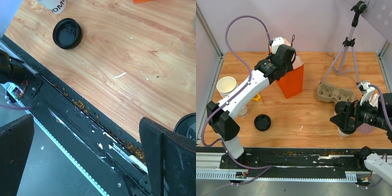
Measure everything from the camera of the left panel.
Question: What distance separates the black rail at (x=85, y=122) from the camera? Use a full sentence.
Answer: In this image, the depth of the black rail at (x=85, y=122) is roughly 49.8 cm.

